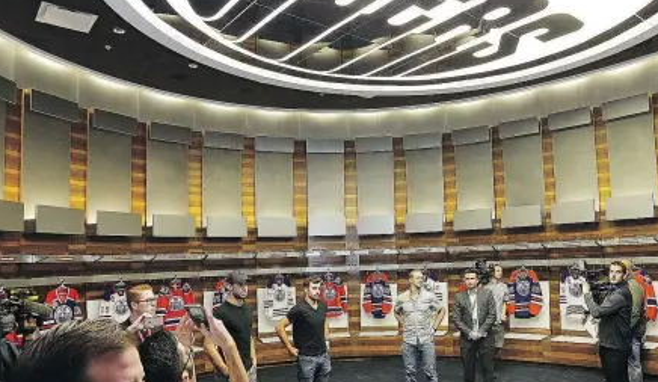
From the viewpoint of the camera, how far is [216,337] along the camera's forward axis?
84.7 inches

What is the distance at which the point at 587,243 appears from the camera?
829 centimetres

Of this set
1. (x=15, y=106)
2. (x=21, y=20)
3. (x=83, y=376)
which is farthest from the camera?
(x=15, y=106)

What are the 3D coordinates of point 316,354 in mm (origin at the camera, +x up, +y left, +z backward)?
(-1506, 103, -5390)

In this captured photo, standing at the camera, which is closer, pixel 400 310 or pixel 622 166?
pixel 400 310

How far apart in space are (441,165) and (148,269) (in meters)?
5.11

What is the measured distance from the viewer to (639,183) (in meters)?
7.89

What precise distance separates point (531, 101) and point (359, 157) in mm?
3206

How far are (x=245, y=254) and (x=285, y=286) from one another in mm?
872

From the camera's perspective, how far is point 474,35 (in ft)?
21.3

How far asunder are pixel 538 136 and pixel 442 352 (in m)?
3.85

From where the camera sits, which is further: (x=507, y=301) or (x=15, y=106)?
(x=507, y=301)

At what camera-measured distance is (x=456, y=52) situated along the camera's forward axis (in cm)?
708

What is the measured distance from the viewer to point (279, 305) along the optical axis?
981 centimetres

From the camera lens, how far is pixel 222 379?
460 centimetres

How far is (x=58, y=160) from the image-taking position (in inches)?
312

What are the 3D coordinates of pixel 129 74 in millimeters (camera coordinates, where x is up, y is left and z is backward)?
(1595, 2708, -8219)

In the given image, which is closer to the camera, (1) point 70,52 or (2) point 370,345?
(1) point 70,52

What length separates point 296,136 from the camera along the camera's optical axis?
1061 centimetres

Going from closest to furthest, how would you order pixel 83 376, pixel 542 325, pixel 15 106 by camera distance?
pixel 83 376, pixel 15 106, pixel 542 325

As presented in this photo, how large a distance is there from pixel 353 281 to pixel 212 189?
9.60 ft

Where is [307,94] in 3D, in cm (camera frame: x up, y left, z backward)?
(151, 32, -908)

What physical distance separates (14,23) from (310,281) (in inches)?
161
